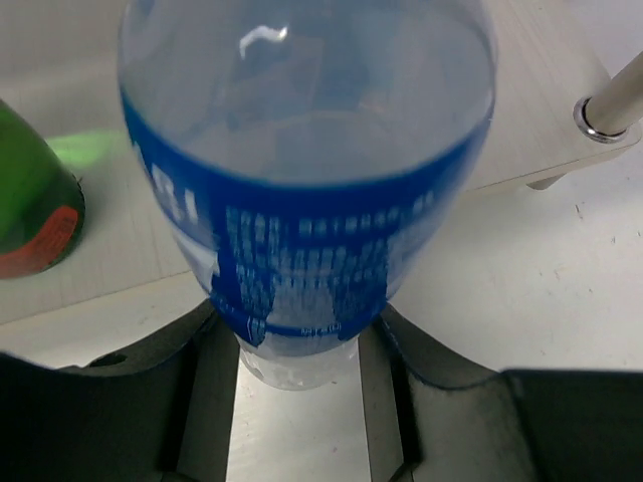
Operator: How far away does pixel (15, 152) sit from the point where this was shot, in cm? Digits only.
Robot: 14.1
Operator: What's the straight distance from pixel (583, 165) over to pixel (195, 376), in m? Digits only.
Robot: 0.232
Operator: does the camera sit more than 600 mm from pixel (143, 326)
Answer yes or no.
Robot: No.
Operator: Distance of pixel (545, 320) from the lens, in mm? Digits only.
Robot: 247
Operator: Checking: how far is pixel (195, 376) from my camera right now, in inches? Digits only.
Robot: 3.2
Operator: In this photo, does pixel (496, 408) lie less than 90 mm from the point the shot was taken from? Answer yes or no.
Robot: Yes.
